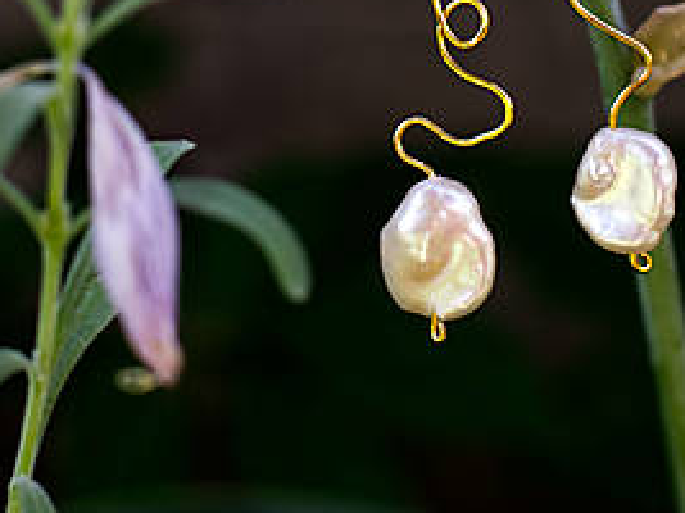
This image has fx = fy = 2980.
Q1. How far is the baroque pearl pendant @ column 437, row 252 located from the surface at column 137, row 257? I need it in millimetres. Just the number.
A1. 38

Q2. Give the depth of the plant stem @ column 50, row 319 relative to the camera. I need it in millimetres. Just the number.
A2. 255

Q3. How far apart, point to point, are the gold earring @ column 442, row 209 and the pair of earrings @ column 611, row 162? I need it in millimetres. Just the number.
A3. 16

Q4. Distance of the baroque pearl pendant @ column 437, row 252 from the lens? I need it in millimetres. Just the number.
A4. 261

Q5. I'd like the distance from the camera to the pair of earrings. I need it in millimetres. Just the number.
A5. 259

